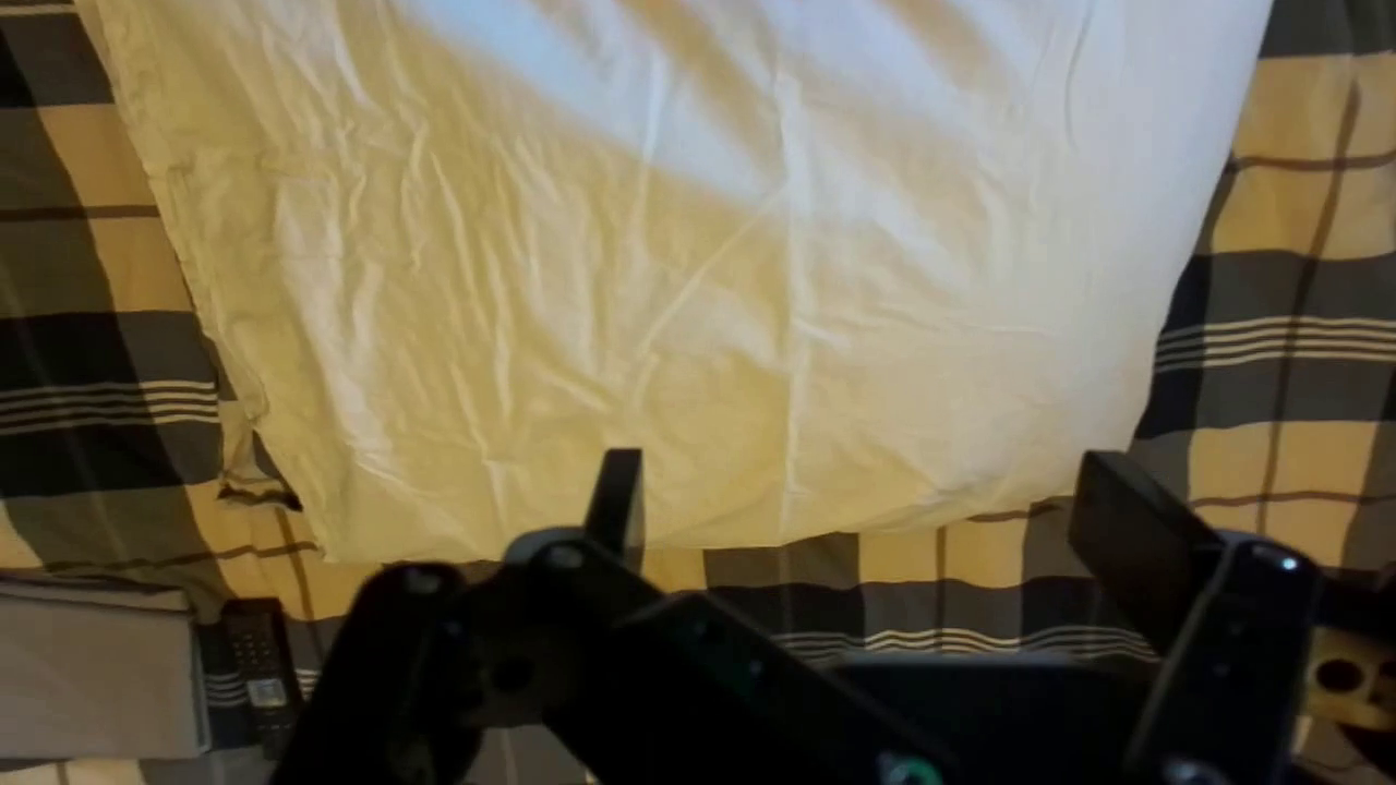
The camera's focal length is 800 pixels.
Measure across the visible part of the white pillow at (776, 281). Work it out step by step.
Actual span ≈ 54.8 cm
Edges: (188, 281), (1177, 281)
Span in pixels = 1177 − 188 = 989 px
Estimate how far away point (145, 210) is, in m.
0.63
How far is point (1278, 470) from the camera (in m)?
0.69
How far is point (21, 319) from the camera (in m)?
0.66
